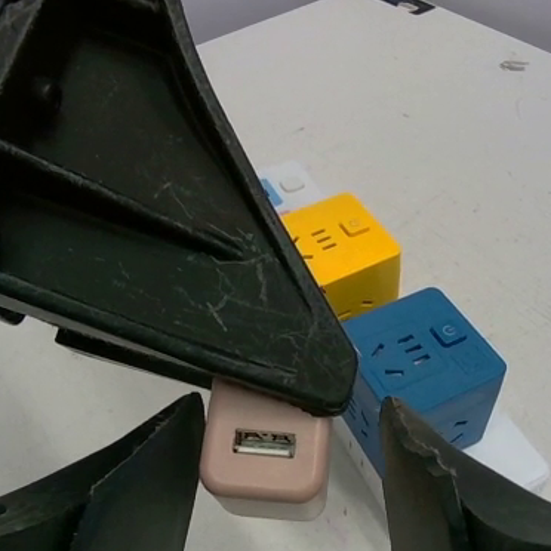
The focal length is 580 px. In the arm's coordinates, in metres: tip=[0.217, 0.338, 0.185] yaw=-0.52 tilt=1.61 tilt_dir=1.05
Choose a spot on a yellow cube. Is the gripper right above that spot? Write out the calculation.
Yellow cube: at (351, 255)
Going straight down, the gripper lands at: (289, 410)
Offset right in the picture ≈ 0.021 m
Offset up in the picture ≈ 0.144 m
Picture right, in the arm's axes = (cos(yaw), sin(yaw)) = (cos(-0.52), sin(-0.52)) = (0.868, -0.497)
Picture up, in the arm's axes = (-sin(yaw), cos(yaw)) = (0.497, 0.868)
Move = offset right × picture right + offset up × picture up = 0.021 × (0.868, -0.497) + 0.144 × (0.497, 0.868) = (0.090, 0.115) m
Goal = tip + move = (0.217, 0.338) + (0.090, 0.115) = (0.307, 0.453) m
Distance to move = √(0.090² + 0.115²) = 0.146 m
Lined up (within 0.02 m)? 0.146 ≥ 0.02, so no
